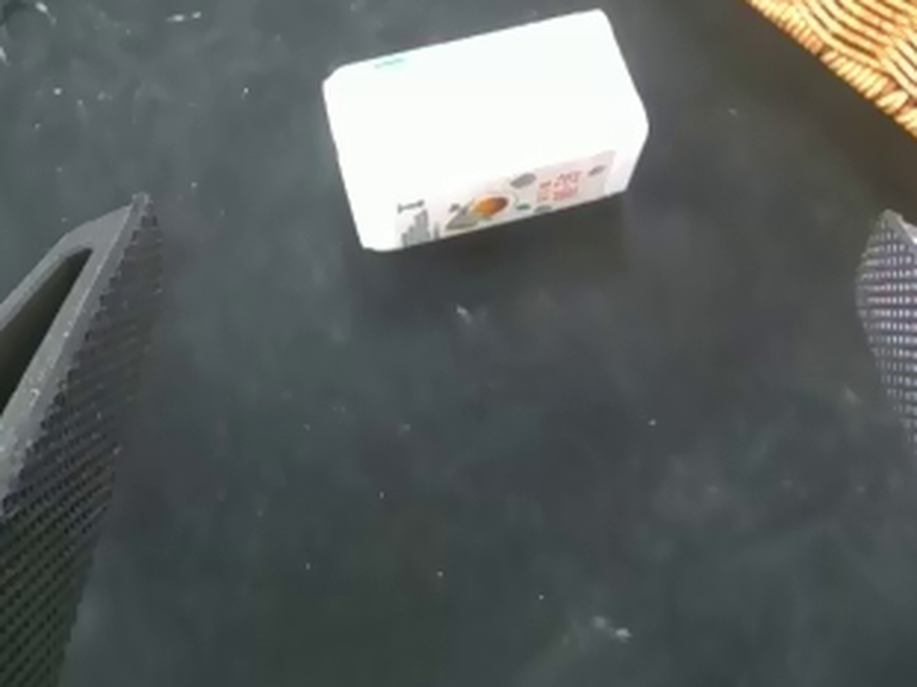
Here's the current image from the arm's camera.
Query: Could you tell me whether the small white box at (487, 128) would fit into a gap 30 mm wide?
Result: Nope.
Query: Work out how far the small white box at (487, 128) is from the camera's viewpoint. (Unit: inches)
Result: 10.0 in.
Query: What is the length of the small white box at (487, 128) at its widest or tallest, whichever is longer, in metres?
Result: 0.081 m.
